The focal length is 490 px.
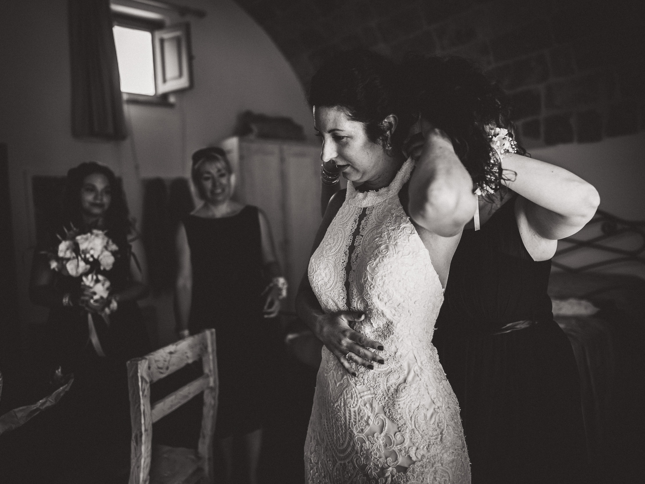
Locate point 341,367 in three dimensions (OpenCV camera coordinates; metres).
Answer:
(0.05, 0.35, 1.37)

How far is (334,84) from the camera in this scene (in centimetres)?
130

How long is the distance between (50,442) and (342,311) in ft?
3.81

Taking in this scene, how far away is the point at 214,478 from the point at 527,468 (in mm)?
1895

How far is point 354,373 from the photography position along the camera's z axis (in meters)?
1.30

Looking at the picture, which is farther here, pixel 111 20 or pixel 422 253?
pixel 111 20

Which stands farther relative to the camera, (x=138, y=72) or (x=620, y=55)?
(x=138, y=72)

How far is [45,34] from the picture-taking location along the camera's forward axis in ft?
14.2

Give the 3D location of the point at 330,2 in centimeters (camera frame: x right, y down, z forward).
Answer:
(8, -250, 510)

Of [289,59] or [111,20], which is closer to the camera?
[111,20]

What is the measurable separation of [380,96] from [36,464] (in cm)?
164

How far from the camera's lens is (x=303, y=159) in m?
5.70

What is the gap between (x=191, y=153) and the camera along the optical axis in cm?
524

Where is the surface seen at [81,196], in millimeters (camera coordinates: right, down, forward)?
(-1427, -270, 2908)

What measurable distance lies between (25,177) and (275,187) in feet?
7.78

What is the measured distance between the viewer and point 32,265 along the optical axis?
2.93m

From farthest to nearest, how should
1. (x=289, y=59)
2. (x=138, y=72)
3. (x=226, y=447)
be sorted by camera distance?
1. (x=289, y=59)
2. (x=138, y=72)
3. (x=226, y=447)

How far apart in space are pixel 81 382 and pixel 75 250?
77 cm

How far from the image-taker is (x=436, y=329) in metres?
1.65

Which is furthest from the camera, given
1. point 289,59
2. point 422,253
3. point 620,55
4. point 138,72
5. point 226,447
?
point 289,59

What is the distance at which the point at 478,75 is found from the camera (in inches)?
47.0

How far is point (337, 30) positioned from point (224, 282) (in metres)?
3.58

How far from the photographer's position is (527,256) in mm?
1439
